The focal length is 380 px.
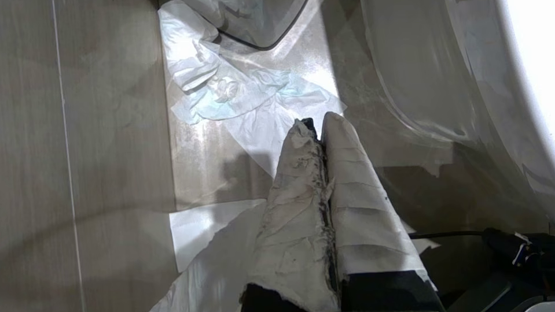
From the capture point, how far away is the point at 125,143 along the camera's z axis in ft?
1.598

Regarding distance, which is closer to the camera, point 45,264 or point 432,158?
point 45,264

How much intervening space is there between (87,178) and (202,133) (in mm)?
266

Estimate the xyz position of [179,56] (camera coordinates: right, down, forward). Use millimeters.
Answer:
(-159, -162, 615)

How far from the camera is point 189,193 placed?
651 mm

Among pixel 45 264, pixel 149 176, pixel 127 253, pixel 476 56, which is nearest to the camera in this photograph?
pixel 476 56

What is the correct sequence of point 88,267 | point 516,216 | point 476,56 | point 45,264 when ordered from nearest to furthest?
point 476,56 < point 45,264 < point 88,267 < point 516,216

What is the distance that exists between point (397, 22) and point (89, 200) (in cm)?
50.7

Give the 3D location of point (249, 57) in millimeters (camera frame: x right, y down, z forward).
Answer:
(-46, -165, 632)

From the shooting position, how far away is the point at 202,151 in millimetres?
646

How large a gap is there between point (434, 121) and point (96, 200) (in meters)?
0.519

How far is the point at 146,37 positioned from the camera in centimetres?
57.2

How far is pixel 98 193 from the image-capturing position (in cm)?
41.3

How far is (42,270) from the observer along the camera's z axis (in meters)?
0.318

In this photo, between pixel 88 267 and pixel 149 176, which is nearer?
pixel 88 267

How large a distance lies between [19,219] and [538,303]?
0.481 m

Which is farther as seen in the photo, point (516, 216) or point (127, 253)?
point (516, 216)

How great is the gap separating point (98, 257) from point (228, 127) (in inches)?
11.91

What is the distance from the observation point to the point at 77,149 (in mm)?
379

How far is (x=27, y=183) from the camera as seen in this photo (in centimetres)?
30.8

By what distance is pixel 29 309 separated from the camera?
0.300 metres

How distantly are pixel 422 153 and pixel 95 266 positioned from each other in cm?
50.5

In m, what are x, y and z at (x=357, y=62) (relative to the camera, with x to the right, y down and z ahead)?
(0.135, -0.158, 0.630)
